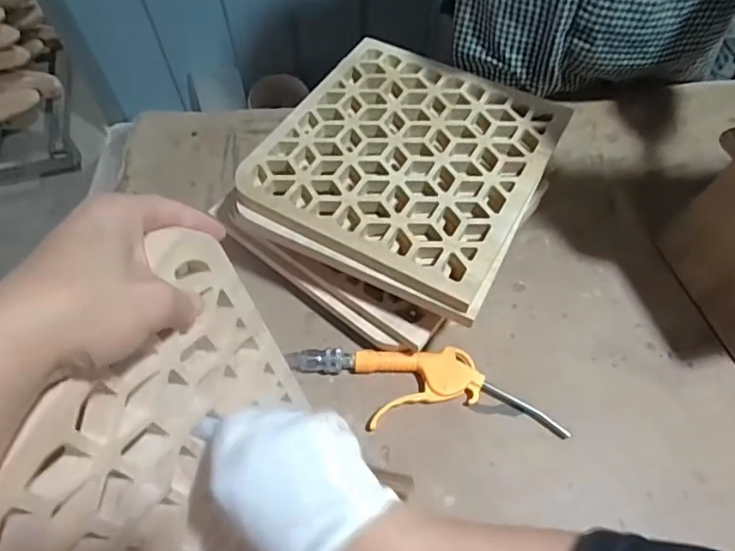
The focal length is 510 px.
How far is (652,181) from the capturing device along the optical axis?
71.4 cm

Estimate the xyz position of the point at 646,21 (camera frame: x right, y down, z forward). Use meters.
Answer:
(0.367, -0.335, 0.665)

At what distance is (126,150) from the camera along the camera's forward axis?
0.75 m

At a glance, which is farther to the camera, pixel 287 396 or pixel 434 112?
pixel 434 112

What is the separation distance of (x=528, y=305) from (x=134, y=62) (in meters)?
1.85

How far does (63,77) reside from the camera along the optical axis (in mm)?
2143

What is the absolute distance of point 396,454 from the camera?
0.50 m

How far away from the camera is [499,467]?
0.50 m

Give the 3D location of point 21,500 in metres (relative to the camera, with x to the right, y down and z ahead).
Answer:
(-0.142, 0.093, 0.208)

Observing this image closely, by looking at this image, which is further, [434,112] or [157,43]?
[157,43]

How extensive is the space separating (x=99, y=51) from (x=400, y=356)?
1873mm

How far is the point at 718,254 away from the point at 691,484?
9.83 inches

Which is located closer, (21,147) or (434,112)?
(434,112)

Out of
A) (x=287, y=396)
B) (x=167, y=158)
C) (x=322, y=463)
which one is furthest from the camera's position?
(x=167, y=158)

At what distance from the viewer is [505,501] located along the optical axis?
488mm

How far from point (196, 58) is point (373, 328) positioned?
1707 mm

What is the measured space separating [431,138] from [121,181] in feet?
1.45

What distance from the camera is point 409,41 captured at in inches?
68.78

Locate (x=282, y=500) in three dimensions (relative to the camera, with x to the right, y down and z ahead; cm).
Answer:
(-4.4, 11.8, 26.6)

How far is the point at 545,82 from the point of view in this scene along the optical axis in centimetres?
76.5

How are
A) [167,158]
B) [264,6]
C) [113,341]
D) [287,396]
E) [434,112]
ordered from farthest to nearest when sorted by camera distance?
[264,6] → [167,158] → [434,112] → [287,396] → [113,341]

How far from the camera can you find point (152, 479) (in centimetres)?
29.4

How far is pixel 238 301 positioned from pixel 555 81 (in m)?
0.65
